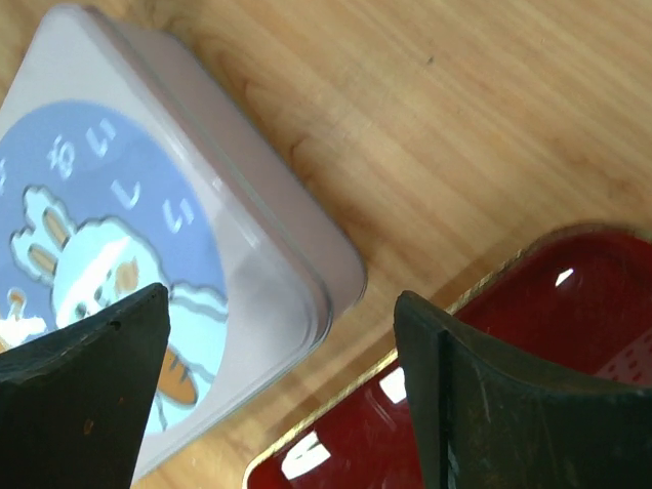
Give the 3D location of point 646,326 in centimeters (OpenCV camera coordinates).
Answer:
(12.0, 3.1, 17.2)

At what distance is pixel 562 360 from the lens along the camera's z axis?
18.6 centimetres

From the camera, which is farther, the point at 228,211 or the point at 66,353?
the point at 228,211

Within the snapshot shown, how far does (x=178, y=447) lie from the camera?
0.672 feet

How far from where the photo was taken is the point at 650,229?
0.167 metres

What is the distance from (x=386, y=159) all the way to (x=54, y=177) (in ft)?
0.506

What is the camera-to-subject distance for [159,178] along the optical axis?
0.174 m

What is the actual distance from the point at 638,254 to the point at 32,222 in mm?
264

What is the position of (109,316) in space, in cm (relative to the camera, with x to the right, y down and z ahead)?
(-5.2, 1.7, 10.1)

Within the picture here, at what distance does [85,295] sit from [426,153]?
173 millimetres

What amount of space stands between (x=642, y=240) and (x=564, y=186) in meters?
0.032

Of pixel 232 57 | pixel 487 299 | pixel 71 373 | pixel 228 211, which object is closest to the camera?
pixel 71 373

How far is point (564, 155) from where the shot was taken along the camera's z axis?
0.172m

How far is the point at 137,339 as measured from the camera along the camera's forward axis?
0.318ft

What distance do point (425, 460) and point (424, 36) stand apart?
0.160 m

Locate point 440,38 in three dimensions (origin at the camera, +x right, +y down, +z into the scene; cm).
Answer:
(4.6, -8.3, 17.9)

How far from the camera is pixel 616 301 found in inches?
6.85

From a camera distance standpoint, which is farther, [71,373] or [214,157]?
[214,157]

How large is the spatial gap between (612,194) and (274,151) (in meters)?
0.142

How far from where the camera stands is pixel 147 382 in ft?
0.338

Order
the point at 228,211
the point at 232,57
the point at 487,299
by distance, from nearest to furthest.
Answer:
the point at 228,211, the point at 487,299, the point at 232,57

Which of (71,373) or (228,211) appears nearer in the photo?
(71,373)

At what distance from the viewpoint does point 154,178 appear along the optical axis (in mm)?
175
